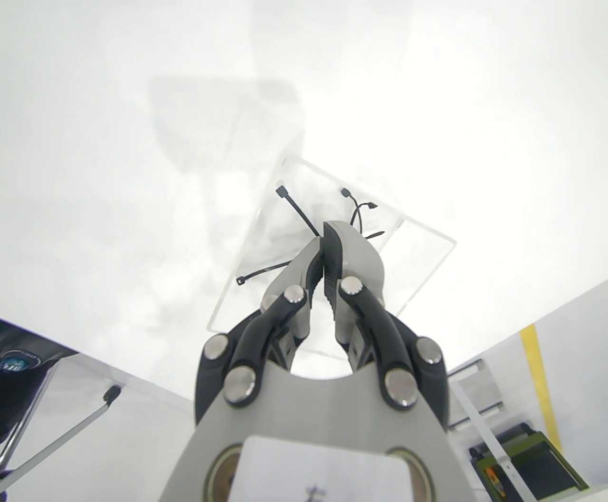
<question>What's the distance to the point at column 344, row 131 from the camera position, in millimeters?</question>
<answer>116 millimeters, roughly.</answer>
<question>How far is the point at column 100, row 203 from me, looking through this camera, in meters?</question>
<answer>0.113 meters or so.</answer>
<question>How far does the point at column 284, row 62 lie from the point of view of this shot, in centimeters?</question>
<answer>Roughly 10.0 centimeters.</answer>
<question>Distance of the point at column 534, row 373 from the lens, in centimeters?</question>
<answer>Looks like 157.1 centimeters.</answer>
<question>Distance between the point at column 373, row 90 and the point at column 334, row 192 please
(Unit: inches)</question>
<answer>My estimate is 2.2 inches.</answer>
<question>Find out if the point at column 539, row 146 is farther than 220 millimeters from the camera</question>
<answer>No.</answer>
